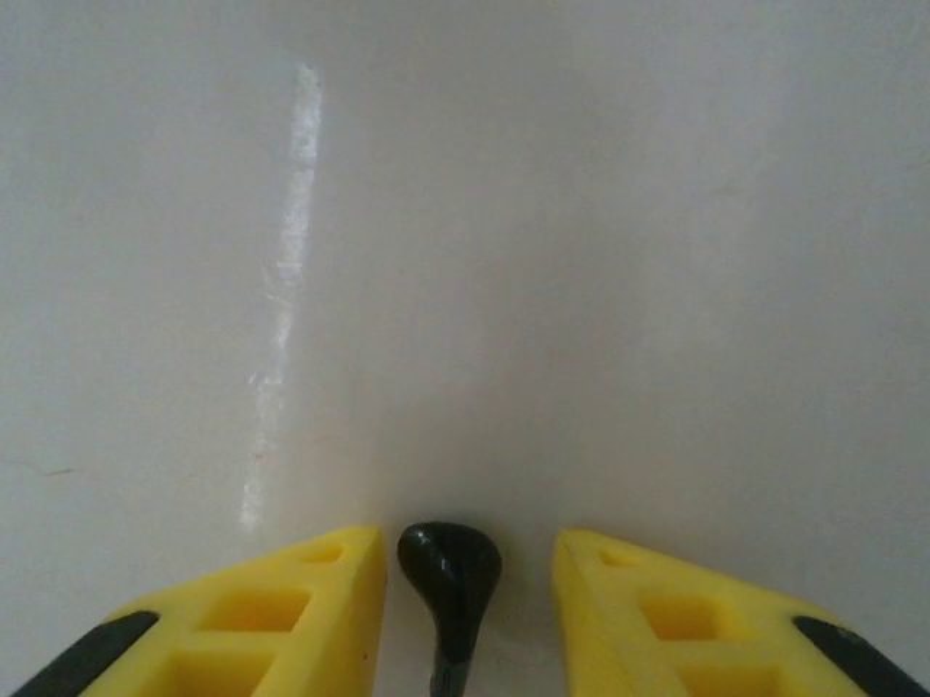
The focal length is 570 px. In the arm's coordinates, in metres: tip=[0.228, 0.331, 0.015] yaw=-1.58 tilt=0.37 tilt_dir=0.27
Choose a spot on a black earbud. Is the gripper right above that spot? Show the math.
Black earbud: pixel (452, 574)
Where the gripper would land: (470, 552)
Gap right in the image ≈ -0.002 m
Gap up in the image ≈ 0.002 m
Image right, in the arm's axes = (cos(yaw), sin(yaw)) = (cos(-1.58), sin(-1.58)) = (-0.009, -1.000)
Image up, in the arm's axes = (-sin(yaw), cos(yaw)) = (1.000, -0.009)
Move = gap right × image right + gap up × image up = -0.002 × (-0.009, -1.000) + 0.002 × (1.000, -0.009) = (0.002, 0.002) m
Target = tip + move = (0.228, 0.331) + (0.002, 0.002) = (0.230, 0.333) m
Length of the move = √(0.002² + 0.002²) = 0.003 m
Lined up (within 0.02 m)? 0.003 < 0.02, so yes
